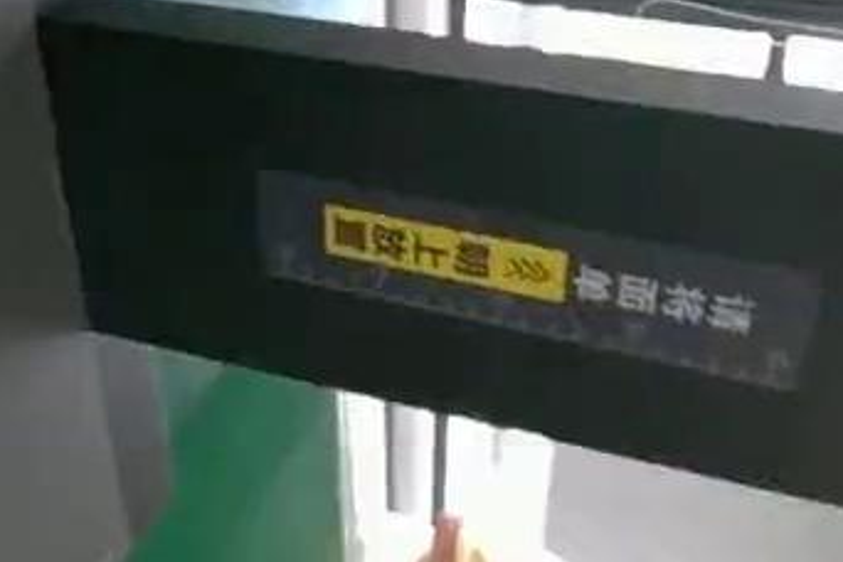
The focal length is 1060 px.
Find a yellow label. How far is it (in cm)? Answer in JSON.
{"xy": [447, 255], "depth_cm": 37.8}
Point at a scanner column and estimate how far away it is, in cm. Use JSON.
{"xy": [740, 284], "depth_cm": 34.4}
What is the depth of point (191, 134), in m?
0.392
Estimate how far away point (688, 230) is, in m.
0.341
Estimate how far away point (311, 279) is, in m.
0.403
